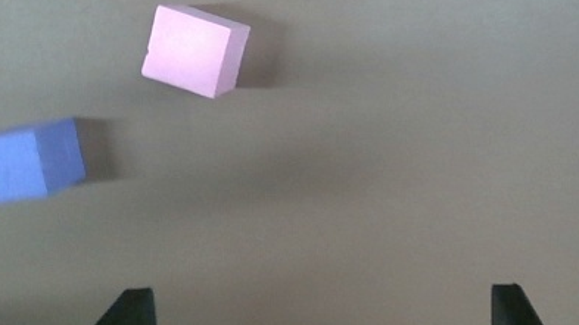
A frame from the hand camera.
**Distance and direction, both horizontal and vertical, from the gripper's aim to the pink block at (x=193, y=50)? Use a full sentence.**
Along its own axes, the gripper should go toward the pink block at (x=193, y=50) by 12.2 cm left and 5.4 cm up.

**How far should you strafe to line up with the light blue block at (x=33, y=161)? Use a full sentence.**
The sideways correction needed to align the end effector with the light blue block at (x=33, y=161) is 26.6 cm left.

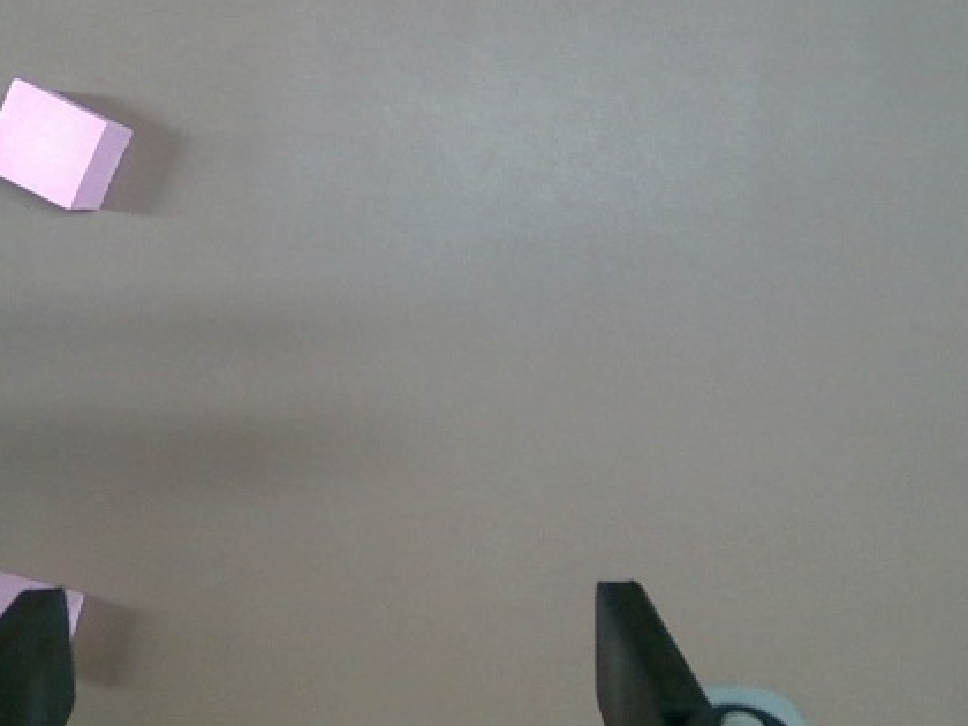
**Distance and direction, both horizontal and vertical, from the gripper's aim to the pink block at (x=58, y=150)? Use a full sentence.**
Along its own axes, the gripper should go toward the pink block at (x=58, y=150) by 19.0 cm left and 8.8 cm up.

